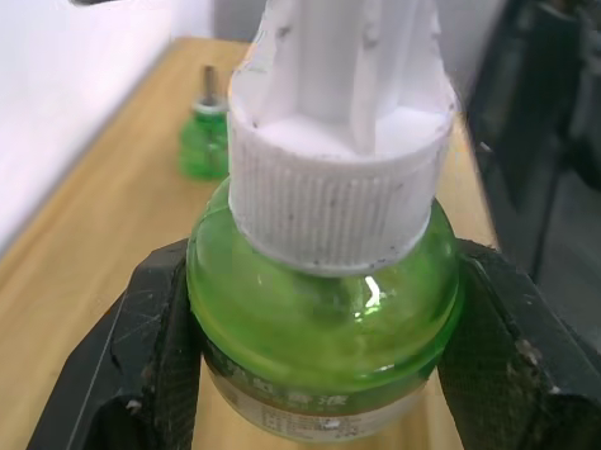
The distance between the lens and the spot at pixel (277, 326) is 65 mm.
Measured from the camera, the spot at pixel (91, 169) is 340 mm away.
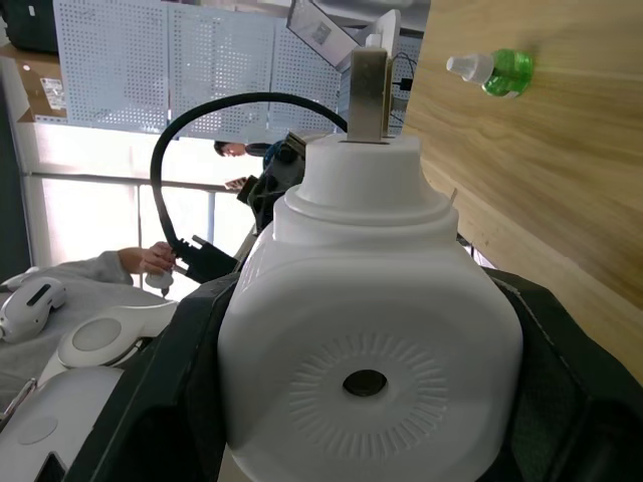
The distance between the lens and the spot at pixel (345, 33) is 1079 mm.
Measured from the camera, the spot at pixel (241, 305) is 67 mm away.
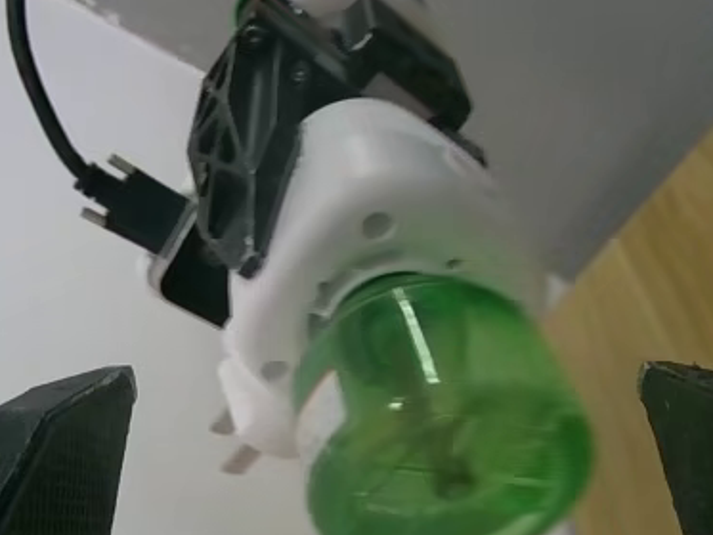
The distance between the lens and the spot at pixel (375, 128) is 137 mm.
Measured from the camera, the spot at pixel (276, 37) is 167 mm away.
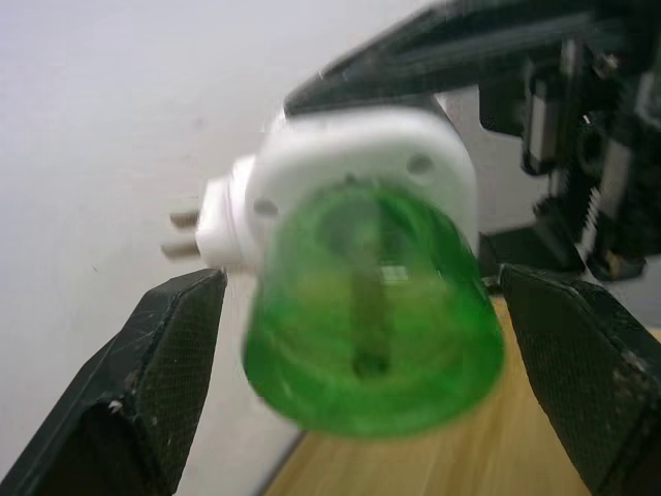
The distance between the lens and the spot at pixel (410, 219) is 83 mm.
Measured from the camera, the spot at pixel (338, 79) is 91 mm away.
